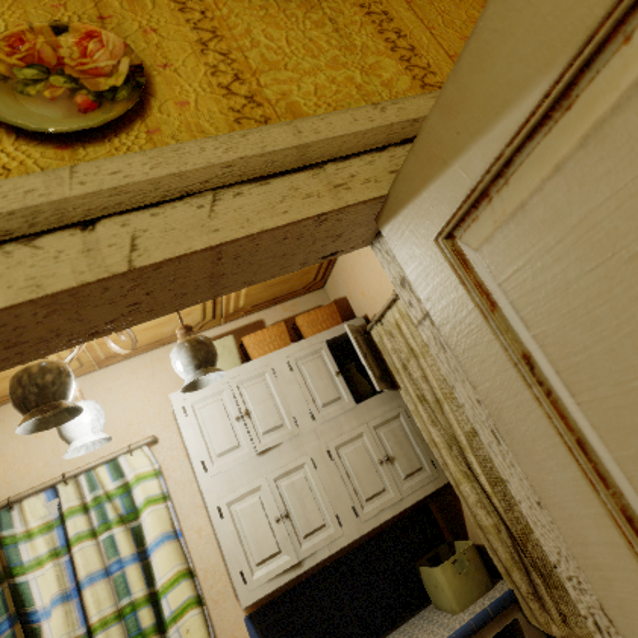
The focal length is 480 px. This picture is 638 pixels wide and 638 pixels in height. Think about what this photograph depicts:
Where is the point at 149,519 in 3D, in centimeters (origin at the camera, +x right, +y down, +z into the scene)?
(-94, 108, 292)

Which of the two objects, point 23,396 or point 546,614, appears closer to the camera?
point 23,396

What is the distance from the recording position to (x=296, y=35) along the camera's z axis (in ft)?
3.60

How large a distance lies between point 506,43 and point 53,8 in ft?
3.18

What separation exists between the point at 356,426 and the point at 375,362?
15.4 inches

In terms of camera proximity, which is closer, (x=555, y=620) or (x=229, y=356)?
(x=555, y=620)

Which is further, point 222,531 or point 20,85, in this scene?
point 222,531

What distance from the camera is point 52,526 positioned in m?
2.93

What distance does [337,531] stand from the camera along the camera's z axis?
2.76 m

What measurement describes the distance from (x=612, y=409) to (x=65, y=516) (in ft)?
9.97

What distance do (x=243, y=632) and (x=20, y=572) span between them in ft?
3.98

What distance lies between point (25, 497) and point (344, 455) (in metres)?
1.77

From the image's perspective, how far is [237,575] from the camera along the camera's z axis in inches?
103

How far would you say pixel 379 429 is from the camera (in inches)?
119

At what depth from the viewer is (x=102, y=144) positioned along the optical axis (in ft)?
2.89

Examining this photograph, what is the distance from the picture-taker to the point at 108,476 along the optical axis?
3.01 meters

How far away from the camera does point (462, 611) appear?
2734 mm

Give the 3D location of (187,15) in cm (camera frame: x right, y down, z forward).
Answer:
(-31, -71, 105)

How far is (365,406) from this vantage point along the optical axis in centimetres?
305

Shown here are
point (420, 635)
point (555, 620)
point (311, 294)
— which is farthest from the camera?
point (311, 294)

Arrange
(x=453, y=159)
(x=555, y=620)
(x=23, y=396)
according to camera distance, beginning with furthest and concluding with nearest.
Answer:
(x=555, y=620) → (x=23, y=396) → (x=453, y=159)

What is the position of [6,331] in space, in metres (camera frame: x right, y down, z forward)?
(-0.48, 0.01, 0.77)

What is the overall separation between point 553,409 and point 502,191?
34 cm
